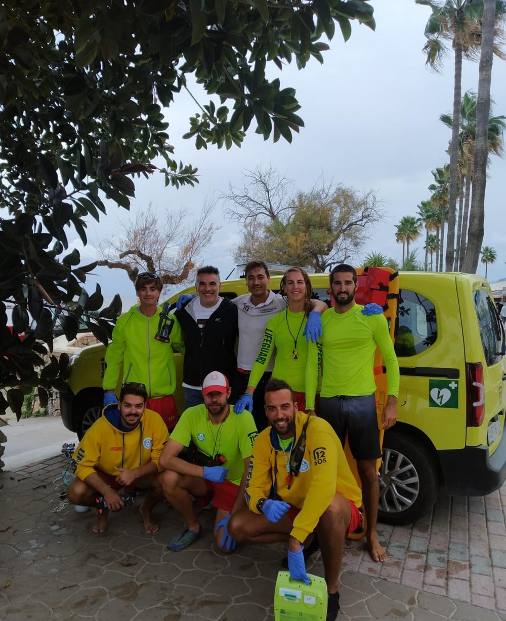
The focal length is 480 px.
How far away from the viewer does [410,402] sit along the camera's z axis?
3441mm

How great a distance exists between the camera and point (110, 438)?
3.67m

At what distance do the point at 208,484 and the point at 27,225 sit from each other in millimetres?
2142

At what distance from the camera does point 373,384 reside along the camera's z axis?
10.7 feet

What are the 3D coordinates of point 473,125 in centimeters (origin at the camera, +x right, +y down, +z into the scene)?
(1223, -1021, 2666)

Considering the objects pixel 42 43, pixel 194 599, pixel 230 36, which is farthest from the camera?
pixel 42 43

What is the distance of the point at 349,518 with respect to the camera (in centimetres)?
275

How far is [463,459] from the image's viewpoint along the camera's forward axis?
3.30m

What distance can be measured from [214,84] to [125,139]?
965 mm

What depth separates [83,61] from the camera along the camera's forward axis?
6.75 feet

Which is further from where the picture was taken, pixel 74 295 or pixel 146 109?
pixel 146 109

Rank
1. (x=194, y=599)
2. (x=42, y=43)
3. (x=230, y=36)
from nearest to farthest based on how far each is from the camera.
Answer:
1. (x=230, y=36)
2. (x=194, y=599)
3. (x=42, y=43)

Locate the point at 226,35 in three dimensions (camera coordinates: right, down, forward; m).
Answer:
(-0.12, -1.29, 2.25)

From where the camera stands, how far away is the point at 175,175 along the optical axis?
17.7 ft

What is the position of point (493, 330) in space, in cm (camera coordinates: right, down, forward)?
(189, 15, 378)

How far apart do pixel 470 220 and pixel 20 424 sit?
1362cm

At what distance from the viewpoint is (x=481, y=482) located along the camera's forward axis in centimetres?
328

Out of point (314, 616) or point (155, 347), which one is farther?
point (155, 347)

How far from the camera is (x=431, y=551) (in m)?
3.32

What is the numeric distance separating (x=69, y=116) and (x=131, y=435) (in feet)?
8.57

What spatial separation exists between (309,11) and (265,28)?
1.35ft

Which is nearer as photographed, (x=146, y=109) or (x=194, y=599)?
(x=194, y=599)

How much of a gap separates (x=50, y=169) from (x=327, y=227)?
26.0 metres
